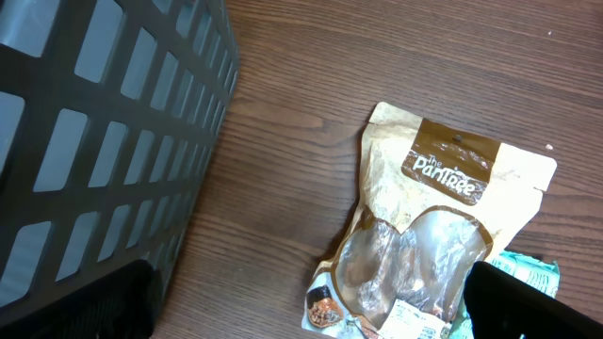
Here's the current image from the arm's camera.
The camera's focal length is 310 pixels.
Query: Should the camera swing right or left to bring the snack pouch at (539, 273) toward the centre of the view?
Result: Right.
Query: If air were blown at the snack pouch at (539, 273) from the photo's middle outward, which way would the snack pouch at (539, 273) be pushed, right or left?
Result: Right.
